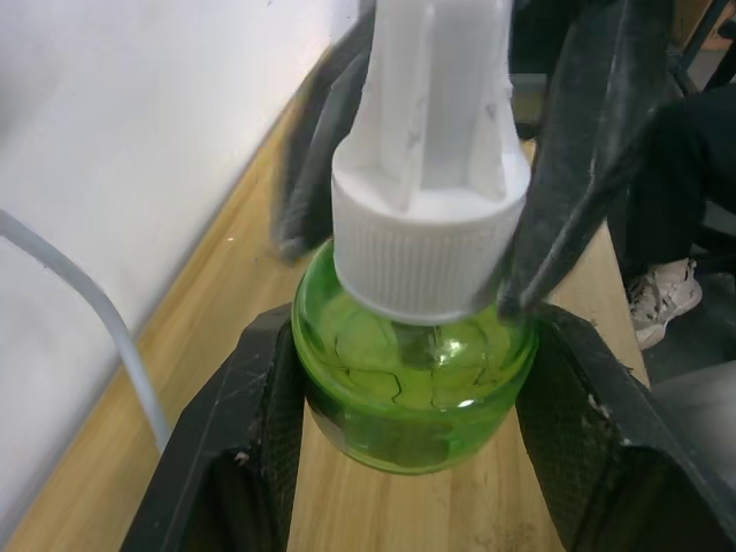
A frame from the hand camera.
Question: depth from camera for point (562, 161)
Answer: 66 mm

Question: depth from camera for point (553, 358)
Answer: 70 mm

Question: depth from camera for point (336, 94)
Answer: 80 mm

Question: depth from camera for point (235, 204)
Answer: 383 mm

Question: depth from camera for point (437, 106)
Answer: 51 mm

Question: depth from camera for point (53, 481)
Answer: 234 mm

